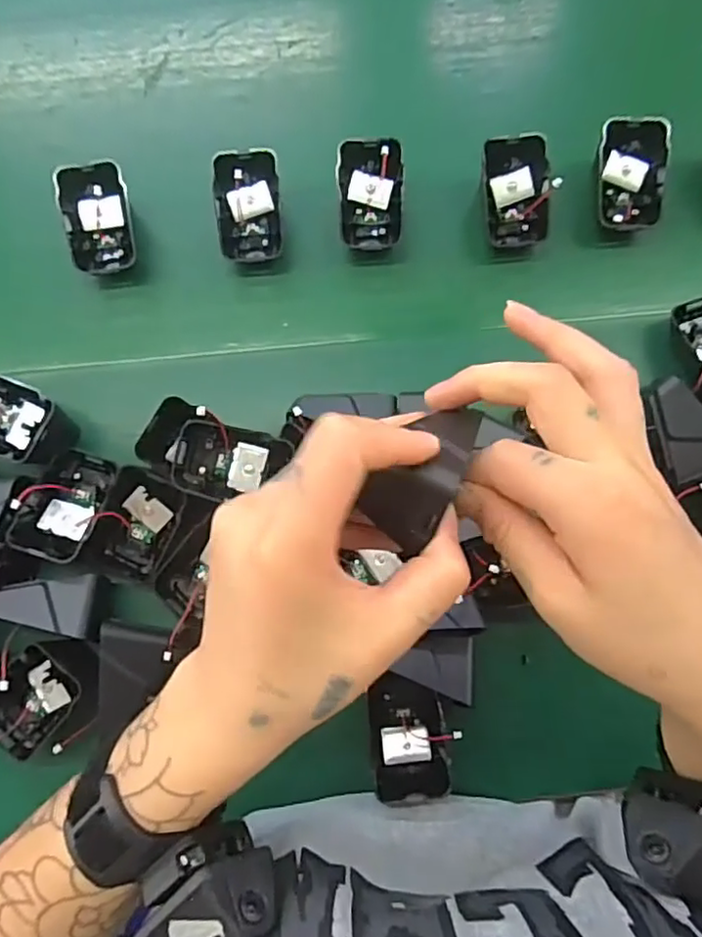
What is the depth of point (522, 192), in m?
0.40
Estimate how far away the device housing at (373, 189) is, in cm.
42.7
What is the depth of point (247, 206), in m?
0.41
